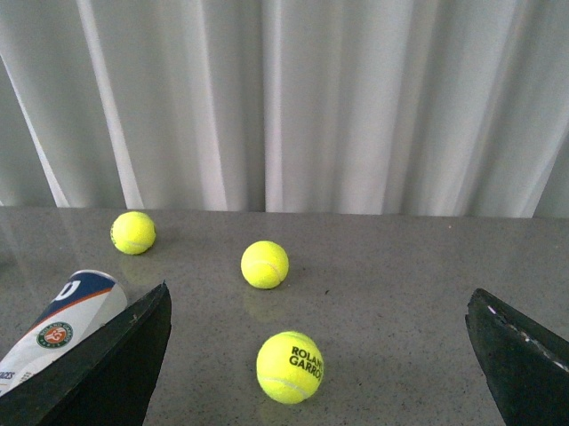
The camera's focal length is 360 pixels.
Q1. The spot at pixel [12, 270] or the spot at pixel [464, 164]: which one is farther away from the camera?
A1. the spot at pixel [464, 164]

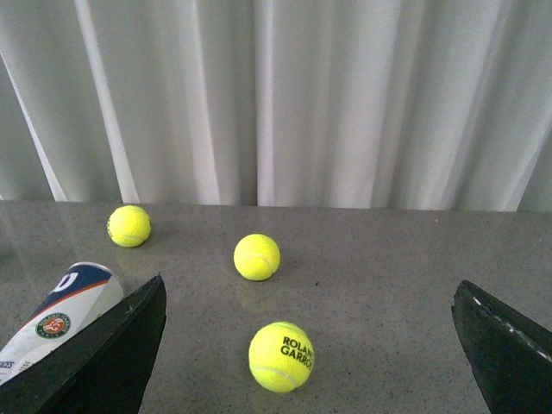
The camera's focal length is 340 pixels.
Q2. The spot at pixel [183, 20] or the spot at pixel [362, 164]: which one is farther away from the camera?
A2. the spot at pixel [362, 164]

